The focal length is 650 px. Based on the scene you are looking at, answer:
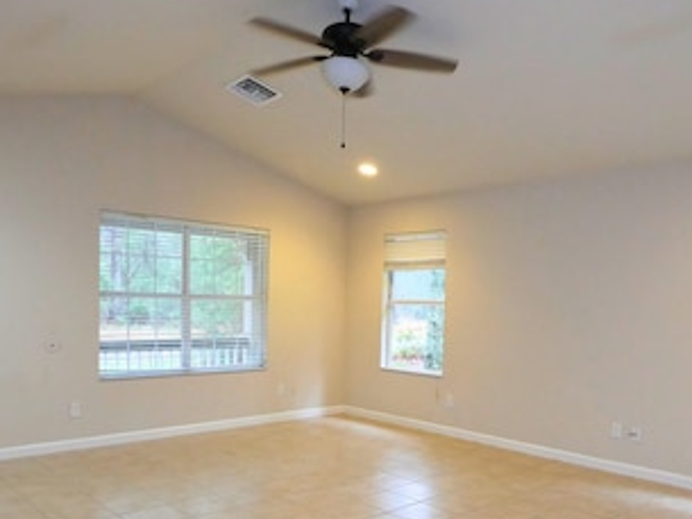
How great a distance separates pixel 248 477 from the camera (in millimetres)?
4729

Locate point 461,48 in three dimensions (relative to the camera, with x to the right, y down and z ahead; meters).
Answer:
(0.68, -1.23, 4.05)

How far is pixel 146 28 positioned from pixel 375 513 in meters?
3.26

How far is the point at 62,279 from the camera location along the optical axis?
17.8 feet

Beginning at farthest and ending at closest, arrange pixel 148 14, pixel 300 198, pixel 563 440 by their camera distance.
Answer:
pixel 300 198
pixel 563 440
pixel 148 14

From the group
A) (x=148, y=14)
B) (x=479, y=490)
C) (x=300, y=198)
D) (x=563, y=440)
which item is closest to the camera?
(x=148, y=14)

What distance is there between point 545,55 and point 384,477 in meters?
3.09

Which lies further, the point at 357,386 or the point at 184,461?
the point at 357,386

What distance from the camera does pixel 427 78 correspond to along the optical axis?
14.7ft

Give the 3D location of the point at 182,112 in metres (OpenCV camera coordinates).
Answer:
(-1.46, -1.28, 6.00)

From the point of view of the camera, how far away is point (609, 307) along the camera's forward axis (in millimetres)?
5205

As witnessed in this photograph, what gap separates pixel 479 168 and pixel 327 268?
7.45ft

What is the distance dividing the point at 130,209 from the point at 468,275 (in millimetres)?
3153

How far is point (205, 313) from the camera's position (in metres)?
6.41

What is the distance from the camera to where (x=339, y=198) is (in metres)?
7.33

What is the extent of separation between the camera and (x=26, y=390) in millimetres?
5177

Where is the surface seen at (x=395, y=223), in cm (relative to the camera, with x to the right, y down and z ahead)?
(52, -35, 700)

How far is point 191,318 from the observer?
20.7 ft

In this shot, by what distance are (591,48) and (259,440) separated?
13.7 ft

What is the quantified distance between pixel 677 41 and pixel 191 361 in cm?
473

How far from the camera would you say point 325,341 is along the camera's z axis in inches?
288

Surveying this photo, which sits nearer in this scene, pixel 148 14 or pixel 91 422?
pixel 148 14

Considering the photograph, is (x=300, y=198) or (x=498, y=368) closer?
(x=498, y=368)
